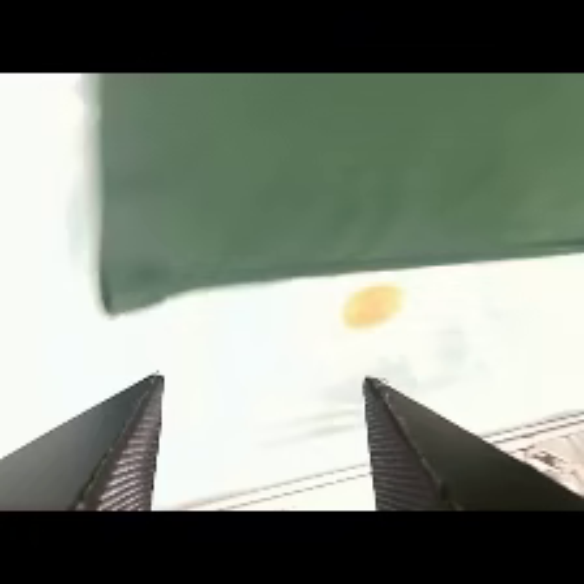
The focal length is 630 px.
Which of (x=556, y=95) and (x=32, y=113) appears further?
(x=556, y=95)

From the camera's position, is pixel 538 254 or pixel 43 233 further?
pixel 538 254

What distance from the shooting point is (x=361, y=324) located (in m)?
0.34

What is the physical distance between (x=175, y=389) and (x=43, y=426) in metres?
0.07

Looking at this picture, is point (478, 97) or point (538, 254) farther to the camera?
point (538, 254)

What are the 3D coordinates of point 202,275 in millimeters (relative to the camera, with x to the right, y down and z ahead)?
(-30, -12, 270)

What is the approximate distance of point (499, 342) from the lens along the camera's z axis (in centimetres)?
41.1

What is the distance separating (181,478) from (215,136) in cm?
24.7

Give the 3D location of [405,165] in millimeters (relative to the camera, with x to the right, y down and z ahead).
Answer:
(56, -58, 265)

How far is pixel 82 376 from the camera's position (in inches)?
11.47

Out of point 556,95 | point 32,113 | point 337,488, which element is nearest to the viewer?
point 32,113

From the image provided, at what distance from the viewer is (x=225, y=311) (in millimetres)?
293

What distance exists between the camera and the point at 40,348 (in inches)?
10.57

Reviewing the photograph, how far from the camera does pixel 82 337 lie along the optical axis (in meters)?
0.27

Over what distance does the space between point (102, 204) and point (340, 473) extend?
0.32m

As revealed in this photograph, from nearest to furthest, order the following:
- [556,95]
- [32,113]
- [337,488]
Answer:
[32,113] < [556,95] < [337,488]

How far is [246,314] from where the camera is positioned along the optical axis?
299 mm

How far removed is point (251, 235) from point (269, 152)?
0.133 ft

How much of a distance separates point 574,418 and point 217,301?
0.43 m

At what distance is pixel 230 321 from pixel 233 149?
0.10 metres

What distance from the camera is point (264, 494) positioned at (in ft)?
1.50

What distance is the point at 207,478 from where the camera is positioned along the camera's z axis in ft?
1.34

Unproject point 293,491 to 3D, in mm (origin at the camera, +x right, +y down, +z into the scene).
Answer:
(16, 143, 473)
